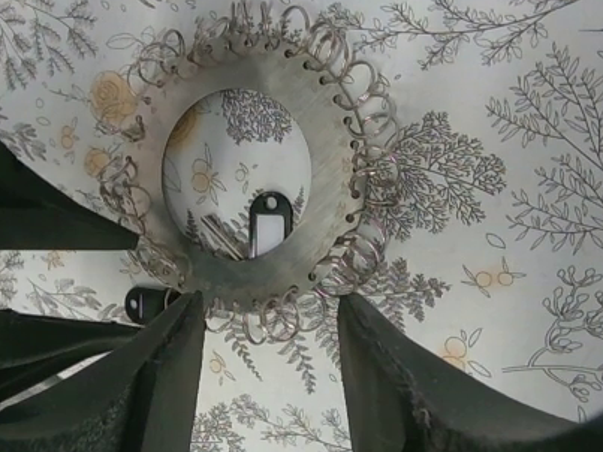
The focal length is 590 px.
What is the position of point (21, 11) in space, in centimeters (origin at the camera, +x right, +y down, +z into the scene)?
(-17.2, -13.2, 35.1)

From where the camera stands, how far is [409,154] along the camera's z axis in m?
0.27

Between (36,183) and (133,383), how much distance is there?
17.6 cm

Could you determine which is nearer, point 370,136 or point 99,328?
point 99,328

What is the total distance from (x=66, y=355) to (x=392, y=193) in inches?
6.27

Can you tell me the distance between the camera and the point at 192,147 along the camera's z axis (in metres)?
0.31

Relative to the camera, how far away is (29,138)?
1.172 ft

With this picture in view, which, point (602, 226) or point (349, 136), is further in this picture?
point (349, 136)

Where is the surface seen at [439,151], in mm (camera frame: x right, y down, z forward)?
(60, -33, 261)

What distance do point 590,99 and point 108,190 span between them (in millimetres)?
248

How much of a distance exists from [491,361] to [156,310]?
0.584 ft

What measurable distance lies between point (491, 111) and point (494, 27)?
1.36 inches

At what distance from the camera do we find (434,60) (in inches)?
10.19

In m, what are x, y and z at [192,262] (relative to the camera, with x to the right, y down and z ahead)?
(-0.059, 0.020, 0.315)

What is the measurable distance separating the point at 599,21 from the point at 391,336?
0.609ft

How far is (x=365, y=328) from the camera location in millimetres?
116

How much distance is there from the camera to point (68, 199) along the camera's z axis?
251 mm

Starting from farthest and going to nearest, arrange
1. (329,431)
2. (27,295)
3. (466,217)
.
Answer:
1. (27,295)
2. (329,431)
3. (466,217)

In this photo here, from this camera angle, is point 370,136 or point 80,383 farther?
point 370,136

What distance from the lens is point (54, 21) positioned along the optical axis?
1.120 ft

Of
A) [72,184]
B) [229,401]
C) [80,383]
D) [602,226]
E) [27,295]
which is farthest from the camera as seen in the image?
[27,295]

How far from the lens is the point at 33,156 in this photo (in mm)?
357

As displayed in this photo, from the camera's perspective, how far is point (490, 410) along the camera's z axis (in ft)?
0.25
